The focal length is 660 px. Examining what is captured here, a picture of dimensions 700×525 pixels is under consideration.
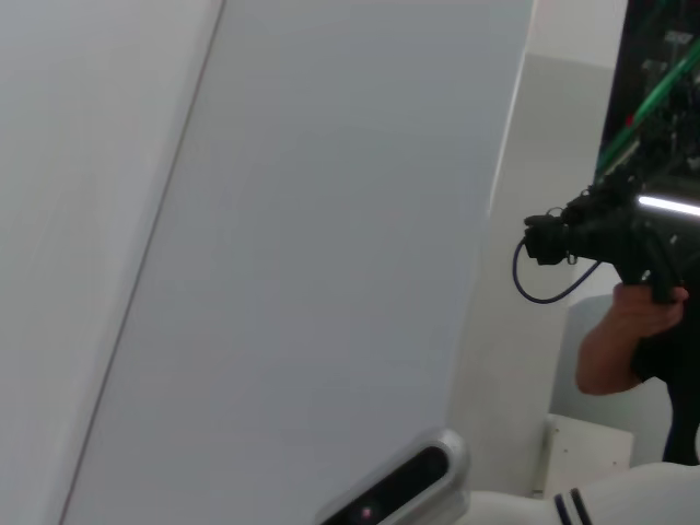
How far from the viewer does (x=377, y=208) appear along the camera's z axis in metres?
0.791

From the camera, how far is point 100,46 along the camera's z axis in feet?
2.091

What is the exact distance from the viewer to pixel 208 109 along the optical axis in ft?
2.796

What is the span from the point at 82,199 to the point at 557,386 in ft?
5.529

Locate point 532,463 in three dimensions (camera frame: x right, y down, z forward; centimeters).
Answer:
(49.1, 51.4, 174.3)

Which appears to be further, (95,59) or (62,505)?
(62,505)

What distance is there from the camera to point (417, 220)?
78.2cm

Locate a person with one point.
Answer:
(634, 328)

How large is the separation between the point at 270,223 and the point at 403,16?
12.32 inches

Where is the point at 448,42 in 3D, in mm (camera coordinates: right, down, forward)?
(131, -277, 830)

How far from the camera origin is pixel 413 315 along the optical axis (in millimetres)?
757

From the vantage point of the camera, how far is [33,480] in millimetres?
671

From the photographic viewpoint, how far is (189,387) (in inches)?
30.19

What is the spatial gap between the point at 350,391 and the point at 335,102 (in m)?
0.355

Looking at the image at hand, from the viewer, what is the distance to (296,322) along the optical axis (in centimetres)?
77.1

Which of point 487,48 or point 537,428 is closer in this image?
point 487,48

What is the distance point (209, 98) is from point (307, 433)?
17.20 inches

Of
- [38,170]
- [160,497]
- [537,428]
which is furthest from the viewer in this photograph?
[537,428]
